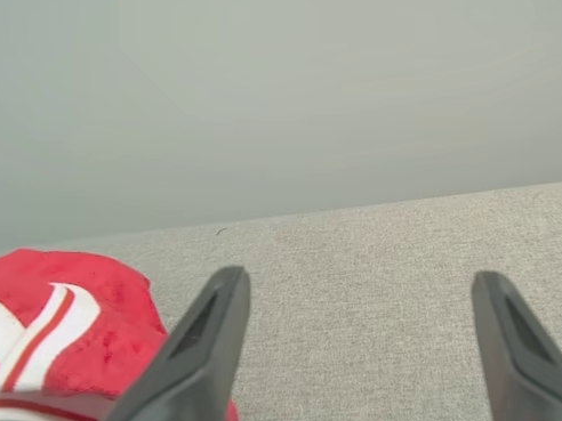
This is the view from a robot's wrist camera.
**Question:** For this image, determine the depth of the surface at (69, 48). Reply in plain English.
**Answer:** Estimated at 64.5 cm.

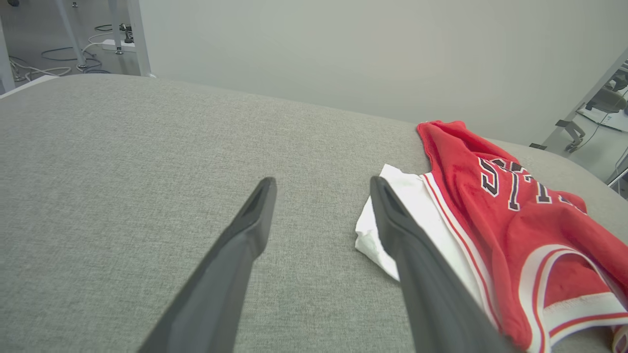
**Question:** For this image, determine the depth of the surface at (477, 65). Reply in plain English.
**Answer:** Estimated at 57.9 cm.

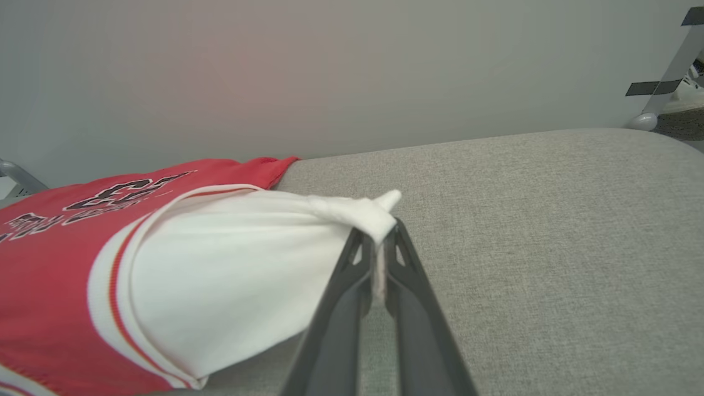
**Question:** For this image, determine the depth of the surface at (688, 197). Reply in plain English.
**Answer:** Estimated at 19.7 cm.

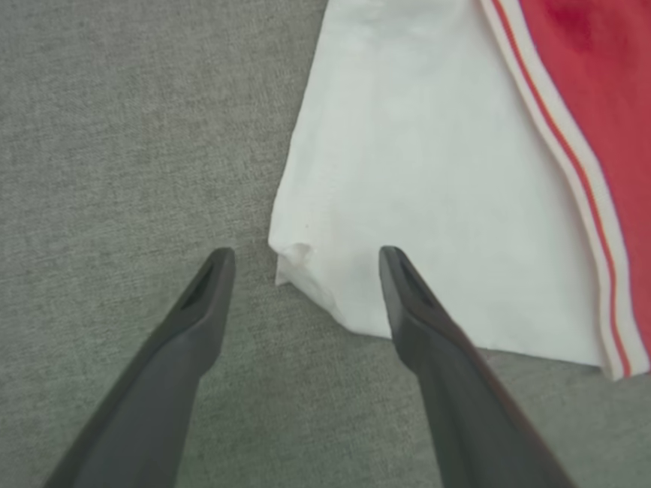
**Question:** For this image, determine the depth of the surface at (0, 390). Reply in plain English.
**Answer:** Estimated at 10.0 cm.

